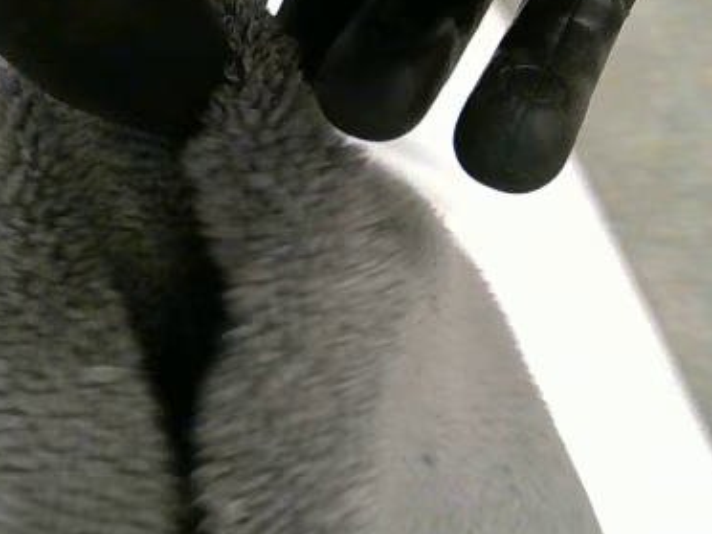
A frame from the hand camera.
- Compare the depth of point [665, 79] and point [511, 249]; which is closer to the camera?
= point [511, 249]
- Is it the case that point [697, 477] lies farther from the camera than point [638, 37]?
= no
- Compute the depth of point [640, 157] in camera coordinates. Use inches. Just the number.
= 28.3
- Kindly provide the distance between point [594, 270] and point [697, 477]. Use inches. Just the number.
= 6.6
- Camera-to-point [611, 368] range? Use inches. Just the number.
= 22.1
- Depth to point [594, 270], please. Use inches. Just the number.
= 25.2
- Can you estimate how far point [665, 79] is from point [611, 368]? Use inches. Just the number.
= 12.2
